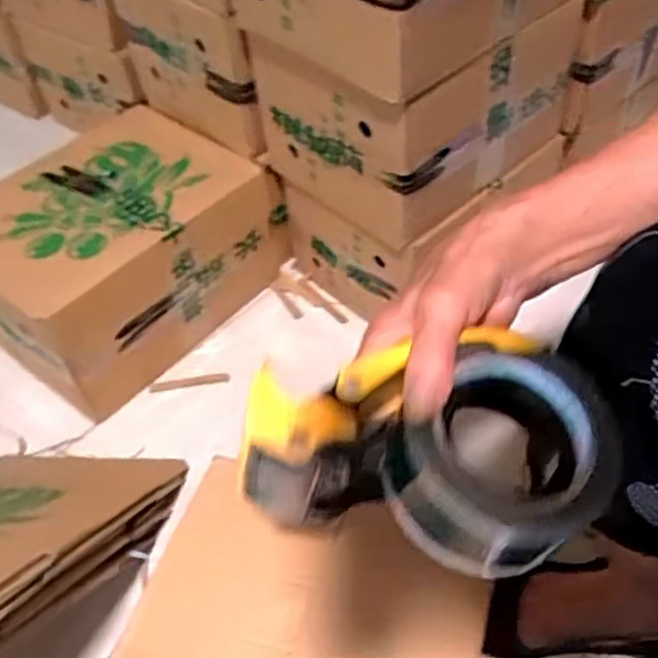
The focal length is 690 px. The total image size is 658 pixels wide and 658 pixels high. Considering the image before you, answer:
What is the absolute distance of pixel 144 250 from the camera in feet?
2.422

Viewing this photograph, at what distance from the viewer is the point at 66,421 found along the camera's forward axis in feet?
2.705

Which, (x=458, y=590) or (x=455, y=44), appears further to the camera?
(x=455, y=44)

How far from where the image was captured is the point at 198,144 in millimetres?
838

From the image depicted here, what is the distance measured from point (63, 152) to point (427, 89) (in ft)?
1.519

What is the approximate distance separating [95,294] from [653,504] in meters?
0.544

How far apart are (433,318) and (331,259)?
1.737 ft

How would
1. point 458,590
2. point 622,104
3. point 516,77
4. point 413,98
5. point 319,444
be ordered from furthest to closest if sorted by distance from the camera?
point 622,104 → point 516,77 → point 413,98 → point 458,590 → point 319,444

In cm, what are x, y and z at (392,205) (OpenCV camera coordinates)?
(6.5, -12.4, 68.1)

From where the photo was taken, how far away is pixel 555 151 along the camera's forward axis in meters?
0.842

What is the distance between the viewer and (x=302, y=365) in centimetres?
87.1

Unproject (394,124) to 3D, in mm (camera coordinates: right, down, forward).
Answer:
(59, -179, 595)

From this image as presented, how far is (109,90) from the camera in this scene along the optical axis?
1029 millimetres

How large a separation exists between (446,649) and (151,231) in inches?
20.87

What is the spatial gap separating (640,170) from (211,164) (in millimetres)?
559

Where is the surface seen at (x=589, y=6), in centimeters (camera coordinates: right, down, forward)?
(28.0, -34.9, 69.7)

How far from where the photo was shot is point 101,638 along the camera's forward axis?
69.0 cm

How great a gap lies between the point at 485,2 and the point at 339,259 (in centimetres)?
35.1

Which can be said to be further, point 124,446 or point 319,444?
point 124,446

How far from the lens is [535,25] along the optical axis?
65.4cm

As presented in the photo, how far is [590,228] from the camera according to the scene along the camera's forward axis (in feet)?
1.206

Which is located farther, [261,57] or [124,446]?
[124,446]

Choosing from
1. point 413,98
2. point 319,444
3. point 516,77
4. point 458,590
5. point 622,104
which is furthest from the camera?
point 622,104
